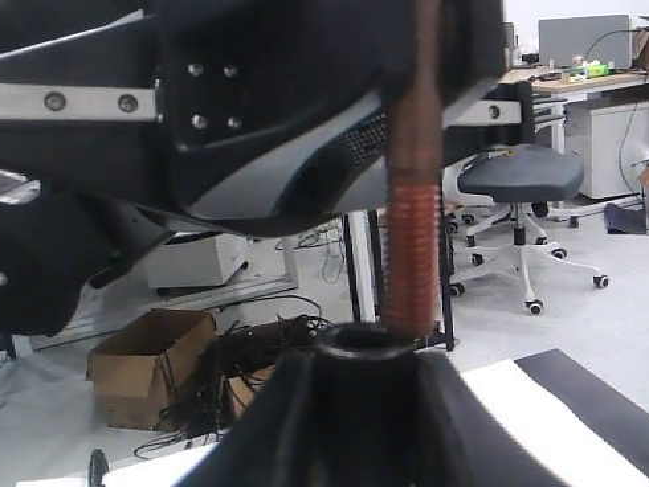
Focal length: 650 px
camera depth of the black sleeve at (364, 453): 0.11 m
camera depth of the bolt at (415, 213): 0.11 m
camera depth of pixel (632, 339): 2.24 m
